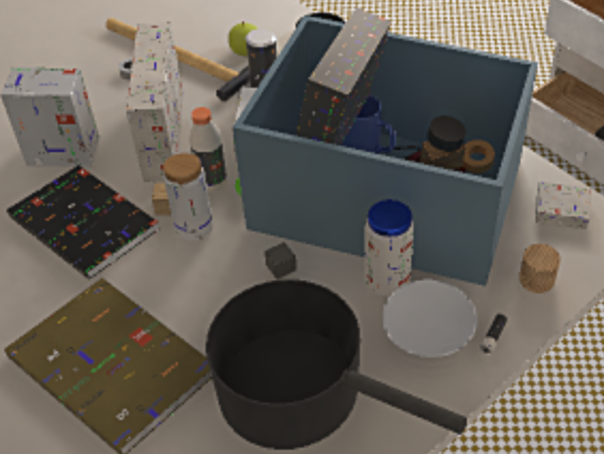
Work out how far pixel [84, 380] is from the camera's viewpoint. Tell me briefly.
Approximately 4.2 feet.
Looking at this photo, is pixel [358, 155] or the book seen at [84, 221] farther from where the picture was taken? Answer in a sentence.
The book seen at [84, 221], it's more distant.
The jar seen at [187, 195] is how far from the camera? Answer in a sentence.
I'd estimate 4.5 feet.
